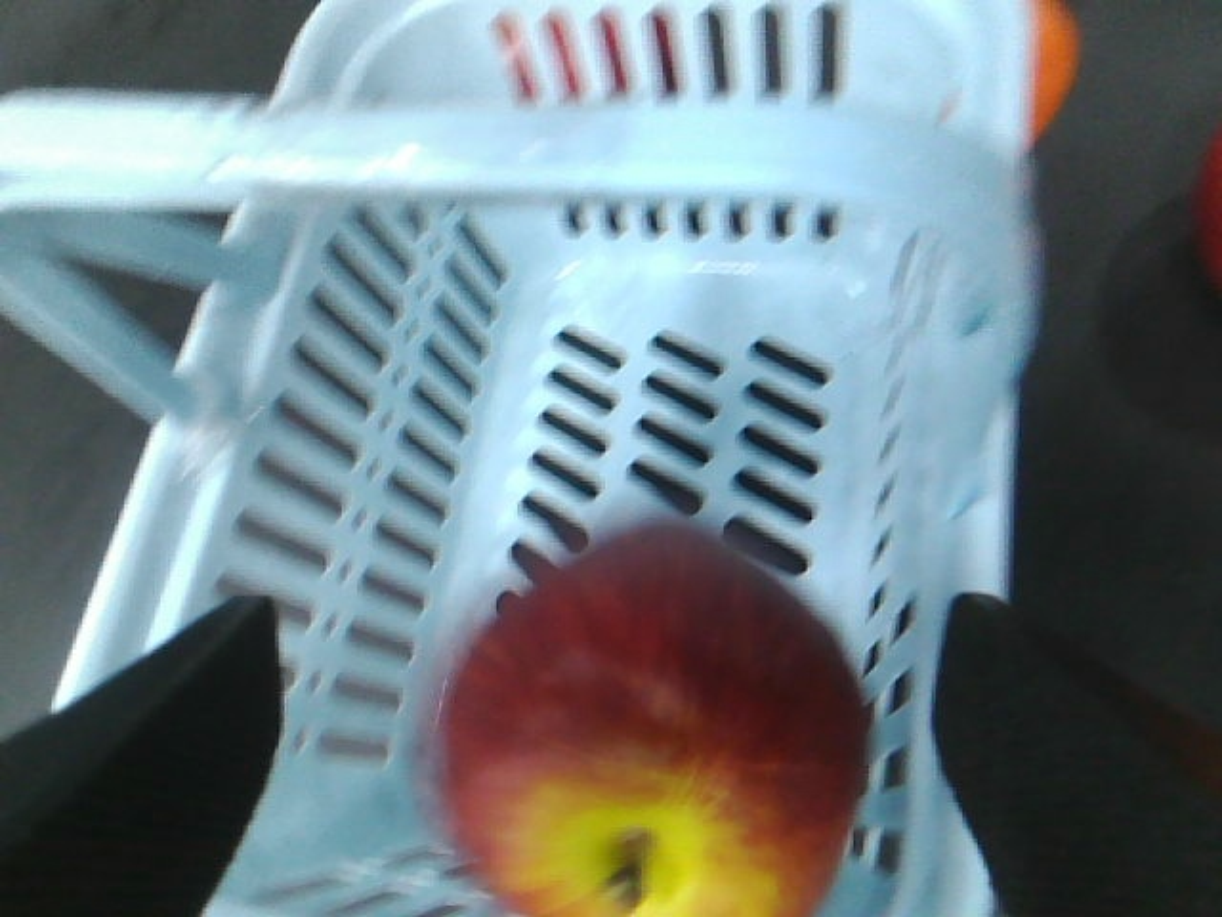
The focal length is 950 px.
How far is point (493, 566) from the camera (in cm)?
35.3
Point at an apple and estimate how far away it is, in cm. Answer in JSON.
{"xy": [655, 725], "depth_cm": 14.5}
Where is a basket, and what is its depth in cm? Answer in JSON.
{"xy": [558, 276], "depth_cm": 40.0}
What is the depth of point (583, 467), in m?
0.369
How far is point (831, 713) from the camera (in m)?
0.157
